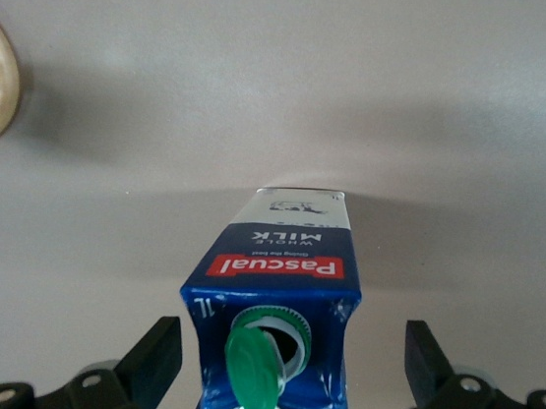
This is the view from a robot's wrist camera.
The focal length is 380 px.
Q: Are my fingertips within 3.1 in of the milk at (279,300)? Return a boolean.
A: true
